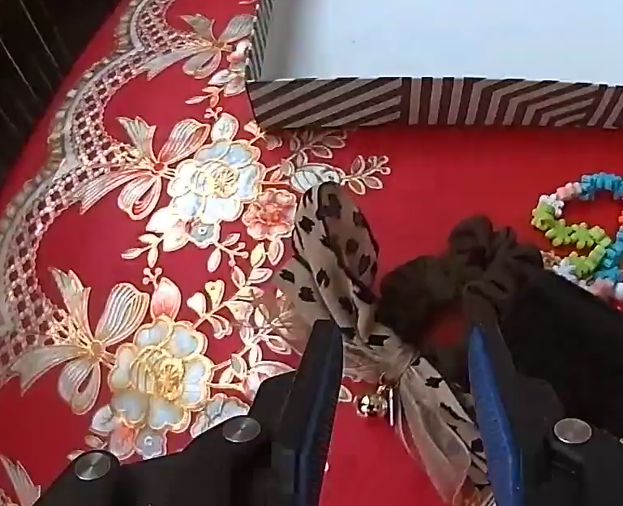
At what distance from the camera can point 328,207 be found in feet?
0.584

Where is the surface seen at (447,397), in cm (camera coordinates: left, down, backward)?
(-4.8, 5.3, -17.2)

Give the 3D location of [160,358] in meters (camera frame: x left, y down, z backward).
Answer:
(0.070, 0.048, -0.219)

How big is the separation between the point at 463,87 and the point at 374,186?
66 millimetres

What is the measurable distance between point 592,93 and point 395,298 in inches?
5.78

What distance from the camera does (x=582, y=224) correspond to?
213 millimetres

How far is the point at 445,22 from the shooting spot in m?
0.295

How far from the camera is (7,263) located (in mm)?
255

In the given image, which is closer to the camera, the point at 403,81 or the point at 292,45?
the point at 403,81

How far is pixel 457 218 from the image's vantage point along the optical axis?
0.754ft

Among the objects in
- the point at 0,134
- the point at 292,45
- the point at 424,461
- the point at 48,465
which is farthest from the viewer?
the point at 0,134

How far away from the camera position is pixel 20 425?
0.692ft

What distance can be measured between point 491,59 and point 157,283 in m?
0.230

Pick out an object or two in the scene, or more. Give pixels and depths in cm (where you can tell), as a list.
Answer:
- brown scrunchie (450, 274): 19.3 cm
- red floral tablecloth (572, 169): 23.3 cm
- leopard-print ribbon tie (345, 258)
- striped tray (507, 100): 22.8 cm

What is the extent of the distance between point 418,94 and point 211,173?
0.115m

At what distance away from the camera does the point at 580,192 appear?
8.56 inches

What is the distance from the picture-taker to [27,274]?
250mm
